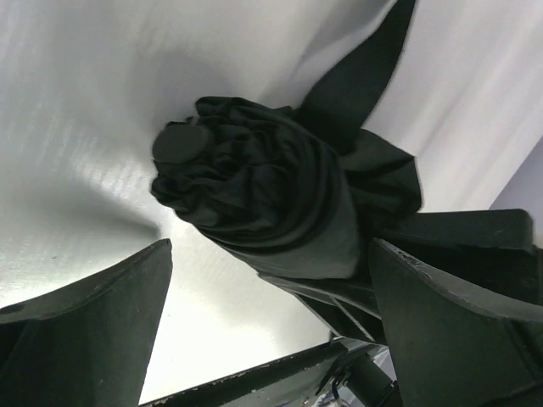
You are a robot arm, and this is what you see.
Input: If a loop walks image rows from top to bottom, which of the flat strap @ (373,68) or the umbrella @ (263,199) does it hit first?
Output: the flat strap
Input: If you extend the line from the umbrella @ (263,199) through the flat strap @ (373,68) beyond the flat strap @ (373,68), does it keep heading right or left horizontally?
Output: right
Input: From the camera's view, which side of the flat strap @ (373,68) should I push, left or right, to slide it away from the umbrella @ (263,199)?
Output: left
